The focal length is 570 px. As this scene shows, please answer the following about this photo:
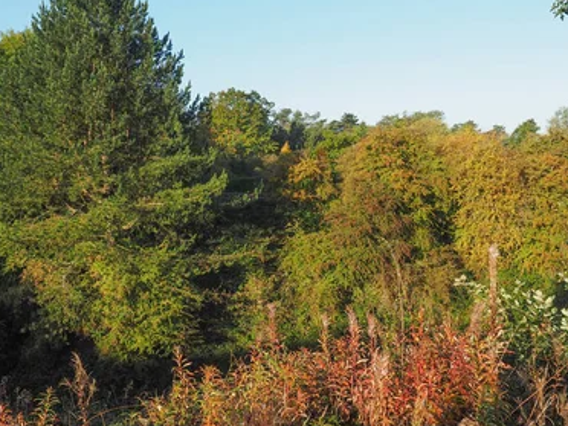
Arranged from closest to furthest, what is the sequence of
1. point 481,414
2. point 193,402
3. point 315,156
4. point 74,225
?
1. point 481,414
2. point 193,402
3. point 74,225
4. point 315,156

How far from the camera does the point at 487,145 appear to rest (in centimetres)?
1658

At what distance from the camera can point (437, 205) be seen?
1724 centimetres

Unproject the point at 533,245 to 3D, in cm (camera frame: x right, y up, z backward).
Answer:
(663, -83, -1543)

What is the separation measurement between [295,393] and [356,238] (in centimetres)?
1249

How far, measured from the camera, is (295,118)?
2320 inches

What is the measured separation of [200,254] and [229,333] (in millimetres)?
2427

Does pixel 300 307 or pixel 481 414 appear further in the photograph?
pixel 300 307

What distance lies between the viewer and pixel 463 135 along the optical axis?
17.8m

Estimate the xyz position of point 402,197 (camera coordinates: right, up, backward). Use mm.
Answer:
(3437, 466, -16698)

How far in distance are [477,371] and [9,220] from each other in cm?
1465

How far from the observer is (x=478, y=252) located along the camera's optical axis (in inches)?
627

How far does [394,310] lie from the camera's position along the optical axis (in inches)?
188

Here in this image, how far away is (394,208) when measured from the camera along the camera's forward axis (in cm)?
1655

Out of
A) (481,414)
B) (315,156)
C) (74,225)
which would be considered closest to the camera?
(481,414)

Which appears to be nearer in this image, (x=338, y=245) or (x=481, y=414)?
(x=481, y=414)

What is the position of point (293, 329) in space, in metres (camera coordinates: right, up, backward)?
(0.26, -3.18, -15.91)

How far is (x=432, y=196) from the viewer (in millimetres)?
17658

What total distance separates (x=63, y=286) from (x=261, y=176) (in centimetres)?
758

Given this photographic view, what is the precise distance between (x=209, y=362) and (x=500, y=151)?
10.1 m

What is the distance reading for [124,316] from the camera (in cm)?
1449

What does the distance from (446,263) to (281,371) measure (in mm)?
13360

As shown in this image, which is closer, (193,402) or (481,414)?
(481,414)
